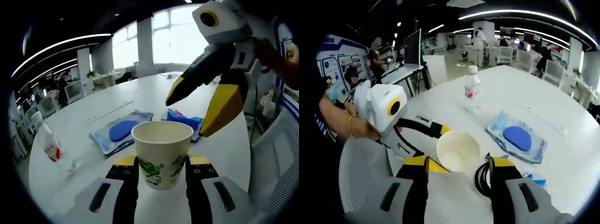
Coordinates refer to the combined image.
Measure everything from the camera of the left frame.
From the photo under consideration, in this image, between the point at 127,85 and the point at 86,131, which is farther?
the point at 127,85

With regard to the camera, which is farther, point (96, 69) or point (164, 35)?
point (96, 69)

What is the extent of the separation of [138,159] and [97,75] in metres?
3.694

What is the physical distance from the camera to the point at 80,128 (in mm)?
326

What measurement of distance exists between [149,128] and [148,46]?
320.7cm

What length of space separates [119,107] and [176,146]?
18.09 inches

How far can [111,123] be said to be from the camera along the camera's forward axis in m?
0.327

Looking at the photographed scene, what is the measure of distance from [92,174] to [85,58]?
6076mm

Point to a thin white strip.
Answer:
[110, 112]

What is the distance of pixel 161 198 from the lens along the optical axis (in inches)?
5.26

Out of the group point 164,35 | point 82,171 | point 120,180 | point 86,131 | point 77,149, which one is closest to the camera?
point 120,180

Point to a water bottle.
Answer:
(52, 150)

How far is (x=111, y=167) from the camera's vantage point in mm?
193

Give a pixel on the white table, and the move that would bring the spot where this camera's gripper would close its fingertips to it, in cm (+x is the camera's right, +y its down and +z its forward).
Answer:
[140,95], offset (-11.5, -16.7, 48.8)

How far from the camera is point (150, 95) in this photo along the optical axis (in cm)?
61.8

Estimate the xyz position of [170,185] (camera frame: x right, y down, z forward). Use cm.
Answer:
(1.5, 9.1, 10.3)

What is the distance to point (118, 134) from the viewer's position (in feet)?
0.923

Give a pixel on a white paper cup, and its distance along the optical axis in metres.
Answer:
(161, 154), 0.083 metres

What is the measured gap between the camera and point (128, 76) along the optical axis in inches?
96.48

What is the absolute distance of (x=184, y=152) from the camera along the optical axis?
92 mm

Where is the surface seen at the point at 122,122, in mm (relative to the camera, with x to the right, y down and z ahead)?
(-131, 29, 335)

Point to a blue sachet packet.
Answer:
[186, 122]
